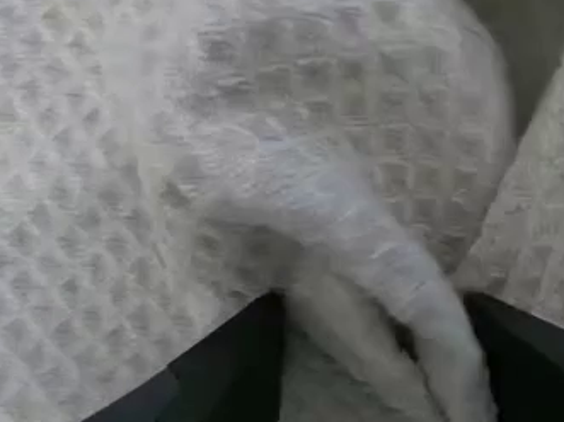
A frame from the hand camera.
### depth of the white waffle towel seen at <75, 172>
11 cm

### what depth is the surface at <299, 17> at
9 cm

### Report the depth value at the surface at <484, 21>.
10 cm

